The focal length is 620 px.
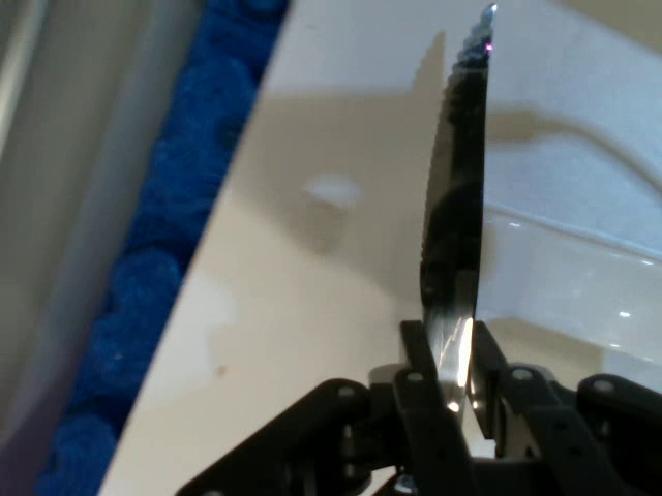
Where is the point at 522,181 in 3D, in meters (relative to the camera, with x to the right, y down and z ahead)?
(0.063, -0.022, 0.206)

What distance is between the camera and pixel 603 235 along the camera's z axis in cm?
20.2

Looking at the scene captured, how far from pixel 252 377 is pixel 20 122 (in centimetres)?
30.7

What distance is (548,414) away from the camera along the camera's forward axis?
0.372ft

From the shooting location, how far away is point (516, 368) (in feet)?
0.470

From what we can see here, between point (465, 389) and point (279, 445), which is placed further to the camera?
point (465, 389)

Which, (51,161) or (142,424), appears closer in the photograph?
(142,424)

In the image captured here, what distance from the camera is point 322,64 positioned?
213 millimetres

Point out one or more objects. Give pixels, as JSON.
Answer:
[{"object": "knife", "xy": [456, 207]}]

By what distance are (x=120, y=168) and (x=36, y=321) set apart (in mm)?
162

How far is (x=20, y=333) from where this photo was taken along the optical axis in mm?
552

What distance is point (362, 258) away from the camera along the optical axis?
0.221m

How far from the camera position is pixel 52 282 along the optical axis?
0.540 meters

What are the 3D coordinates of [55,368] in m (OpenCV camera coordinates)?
(-0.262, 0.115, 0.599)

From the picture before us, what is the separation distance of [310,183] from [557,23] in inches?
3.70

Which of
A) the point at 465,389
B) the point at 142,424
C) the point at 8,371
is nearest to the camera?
the point at 465,389

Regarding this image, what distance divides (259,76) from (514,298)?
0.275 meters

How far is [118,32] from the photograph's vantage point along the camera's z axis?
472 millimetres
